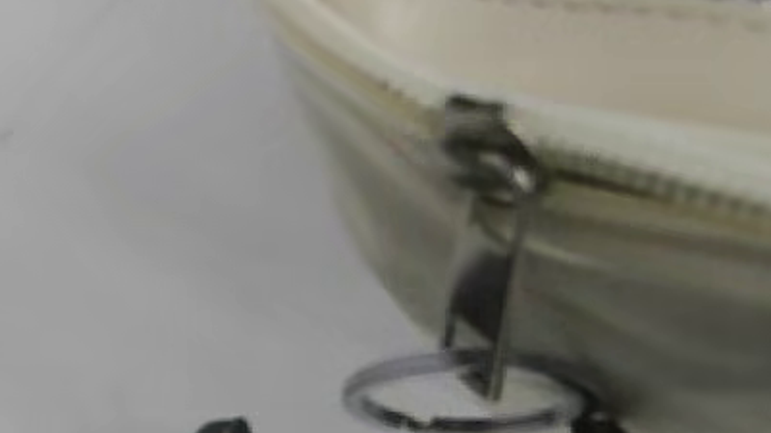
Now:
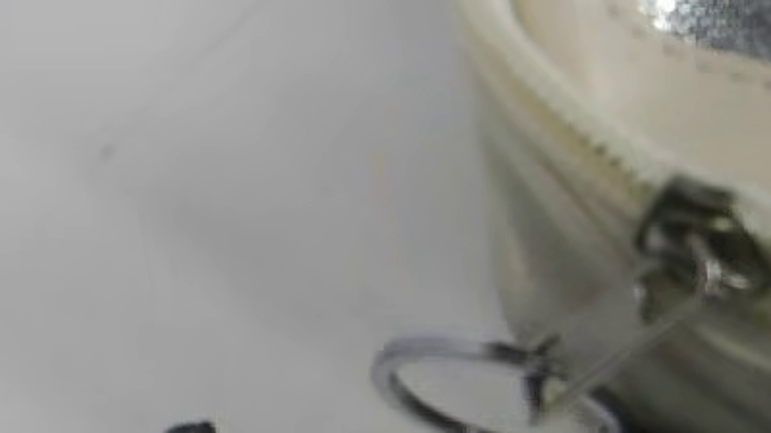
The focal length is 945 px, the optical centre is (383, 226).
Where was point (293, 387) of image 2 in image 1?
[221, 364]
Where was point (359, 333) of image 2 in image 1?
[277, 303]
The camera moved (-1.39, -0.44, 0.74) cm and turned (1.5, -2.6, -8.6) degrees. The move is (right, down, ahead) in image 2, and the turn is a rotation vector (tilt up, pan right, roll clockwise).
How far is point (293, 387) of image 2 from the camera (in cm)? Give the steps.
In image 1: (221, 364)
Lens distortion: small
Corrected for the turn = (221, 364) rotated by (-1.5, 2.6, 8.6) degrees = (244, 366)
Disparity in x = 244 − 293 = -49 px
Pixels from centre = 244 − 383 = -139 px
Depth = (focal length × move right − pixels from centre × move ahead) / disparity = (945 × (-1.39) − (-139) × 0.74) / (-49) = (-1313.55 − (-102.86)) / (-49) = -1210.69 / (-49) = 24.7 cm
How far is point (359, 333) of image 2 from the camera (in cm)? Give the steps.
In image 1: (277, 303)
Lens distortion: small
Corrected for the turn = (277, 303) rotated by (-1.5, 2.6, 8.6) degrees = (308, 314)
Disparity in x = 308 − 359 = -51 px
Pixels from centre = 308 − 383 = -75 px
Depth = (focal length × move right − pixels from centre × move ahead) / disparity = (945 × (-1.39) − (-75) × 0.74) / (-51) = (-1313.55 − (-55.5)) / (-51) = -1258.05 / (-51) = 24.7 cm
